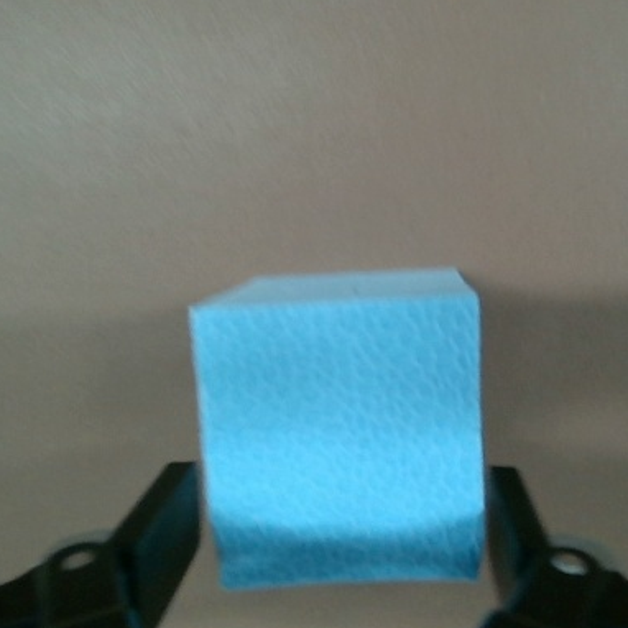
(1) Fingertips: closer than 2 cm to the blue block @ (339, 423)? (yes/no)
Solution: no
